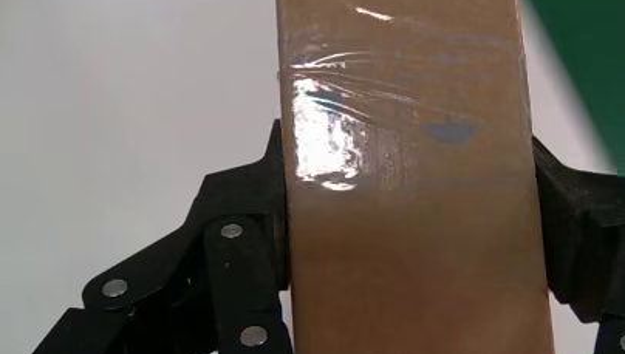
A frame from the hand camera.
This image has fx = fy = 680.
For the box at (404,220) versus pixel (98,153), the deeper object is pixel (98,153).
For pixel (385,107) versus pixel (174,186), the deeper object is pixel (174,186).
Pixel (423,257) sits 14cm from the camera.
